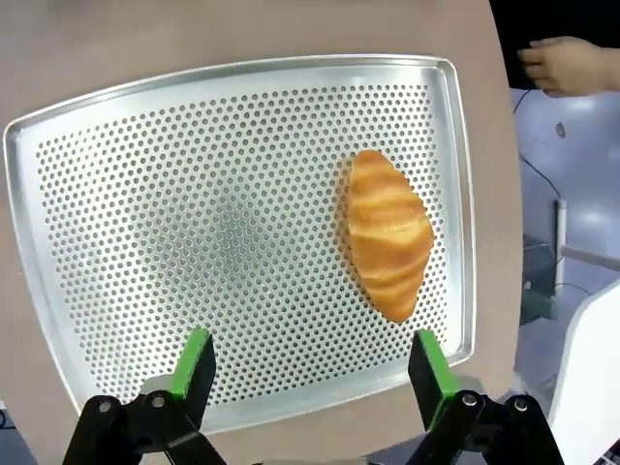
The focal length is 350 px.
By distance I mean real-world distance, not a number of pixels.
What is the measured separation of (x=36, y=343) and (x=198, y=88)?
0.892 ft

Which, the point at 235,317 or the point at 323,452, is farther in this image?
the point at 323,452

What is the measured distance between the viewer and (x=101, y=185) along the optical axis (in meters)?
0.24

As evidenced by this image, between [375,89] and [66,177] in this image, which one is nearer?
[66,177]

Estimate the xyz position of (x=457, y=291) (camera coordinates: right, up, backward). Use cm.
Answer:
(14.8, -5.2, -32.9)

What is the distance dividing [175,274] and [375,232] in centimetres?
15.9

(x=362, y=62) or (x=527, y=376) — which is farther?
(x=527, y=376)

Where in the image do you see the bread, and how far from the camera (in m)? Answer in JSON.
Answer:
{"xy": [387, 232], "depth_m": 0.249}

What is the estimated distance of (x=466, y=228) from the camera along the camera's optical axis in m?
0.32

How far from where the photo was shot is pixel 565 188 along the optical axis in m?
1.49

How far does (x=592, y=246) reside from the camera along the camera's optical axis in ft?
5.32

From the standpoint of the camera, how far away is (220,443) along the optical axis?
0.30 metres

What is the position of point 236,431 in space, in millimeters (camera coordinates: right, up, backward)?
(-72, -188, -301)

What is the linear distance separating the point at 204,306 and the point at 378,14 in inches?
11.73

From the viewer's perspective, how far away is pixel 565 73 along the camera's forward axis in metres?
0.36

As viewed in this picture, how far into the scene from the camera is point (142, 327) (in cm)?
26.4

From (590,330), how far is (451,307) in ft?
1.08

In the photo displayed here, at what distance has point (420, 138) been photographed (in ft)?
0.96
